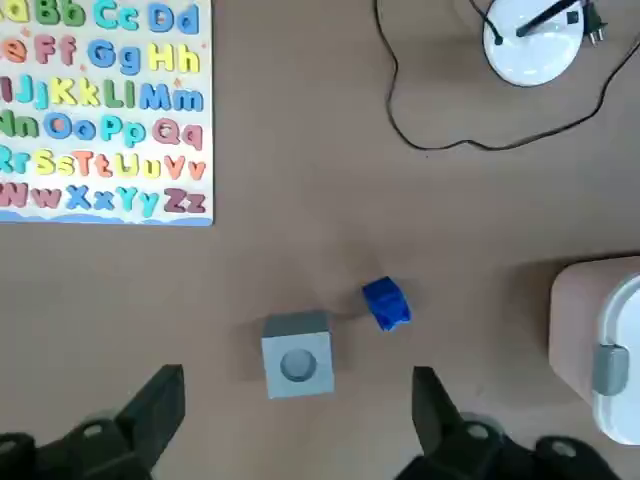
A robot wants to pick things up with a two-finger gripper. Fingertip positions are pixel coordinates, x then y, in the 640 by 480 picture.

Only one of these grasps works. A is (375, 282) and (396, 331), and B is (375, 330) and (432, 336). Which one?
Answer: A

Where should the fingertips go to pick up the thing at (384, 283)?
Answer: [[367, 317], [411, 297]]

